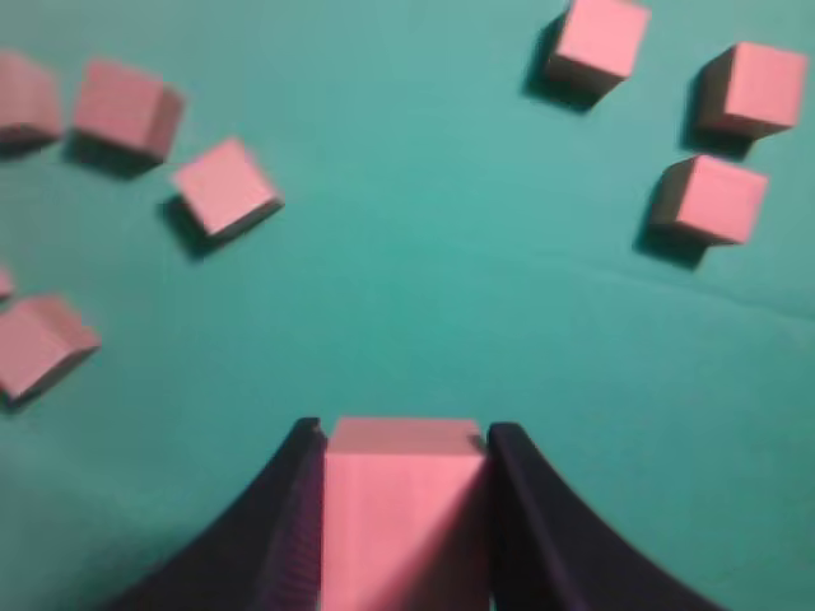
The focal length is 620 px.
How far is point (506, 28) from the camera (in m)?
0.28
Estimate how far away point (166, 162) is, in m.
0.28
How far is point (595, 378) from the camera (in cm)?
28.9
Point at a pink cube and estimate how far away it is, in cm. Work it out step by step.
Pixel: (131, 111)
Edges: (116, 144), (141, 72)
Apparent size = sqrt((141 - 116)^2 + (144 - 72)^2) = 76 px
Real size: about 3.1 cm
Distance = focal length * real size / apparent size = 620 * 3.1 / 76 = 25.3 cm
